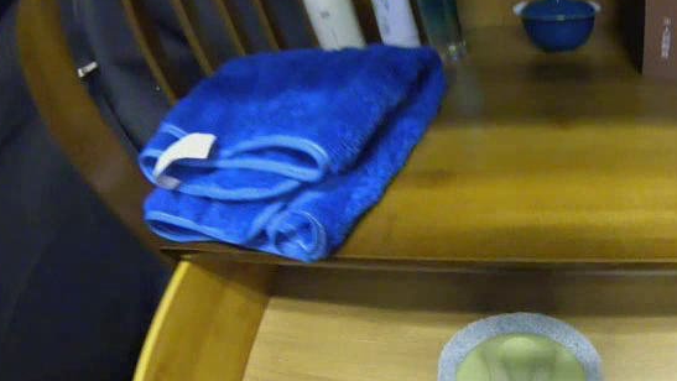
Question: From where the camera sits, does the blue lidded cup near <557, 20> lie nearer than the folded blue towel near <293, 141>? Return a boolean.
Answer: false

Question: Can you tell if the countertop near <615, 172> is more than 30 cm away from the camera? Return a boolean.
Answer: false

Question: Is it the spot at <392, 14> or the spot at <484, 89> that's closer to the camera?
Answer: spot at <484, 89>

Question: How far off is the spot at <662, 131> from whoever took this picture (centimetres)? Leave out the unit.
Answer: 18.0

